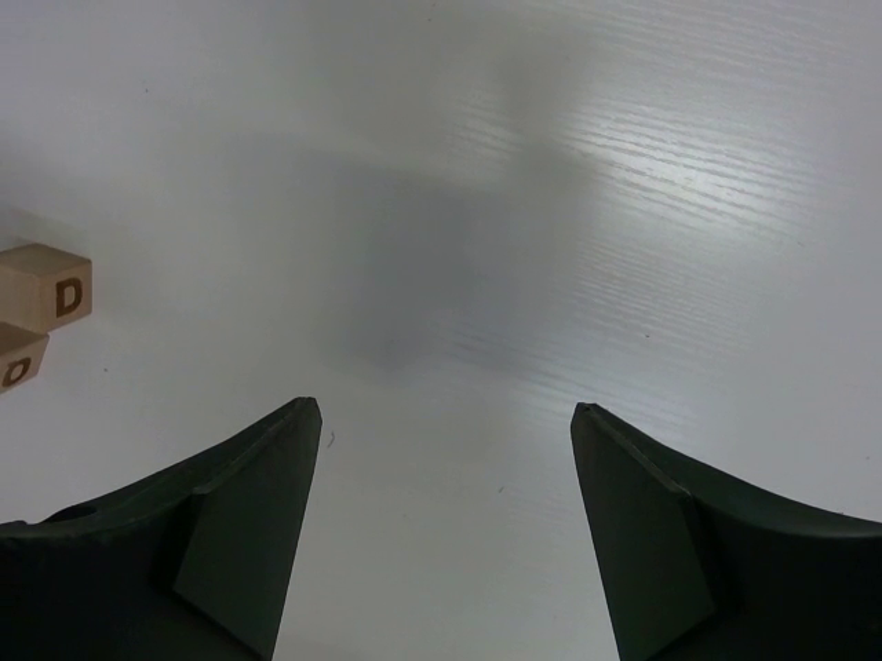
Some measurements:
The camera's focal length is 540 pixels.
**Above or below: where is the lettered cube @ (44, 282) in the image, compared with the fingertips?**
Above.

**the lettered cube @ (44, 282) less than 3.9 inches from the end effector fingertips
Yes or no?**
No.

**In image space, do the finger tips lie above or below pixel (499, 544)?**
Above.

